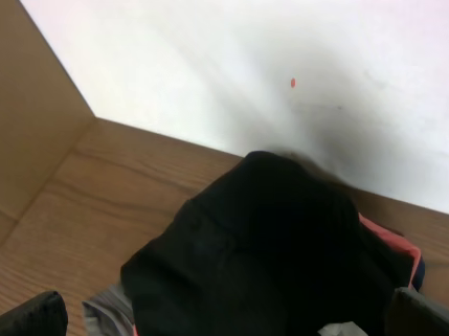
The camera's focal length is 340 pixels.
the black fabric at 267,266 forward offset from the fingertips along the gripper's axis ... 15.7 cm
the black fabric at 267,266 L/R of the jaws ... Right
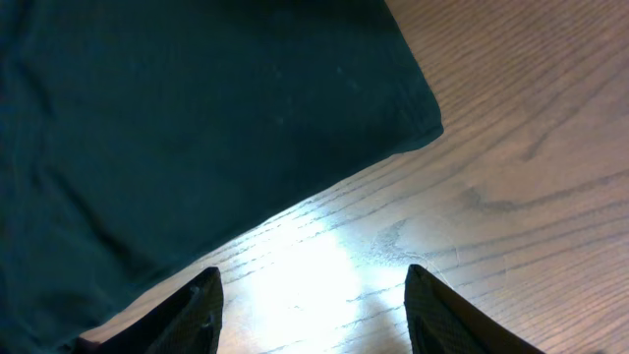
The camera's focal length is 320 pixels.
the black fabric at 195,108 forward offset from the fingertips along the gripper's axis ... 15.7 cm
the black fabric at 195,108 L/R of the jaws ... Left
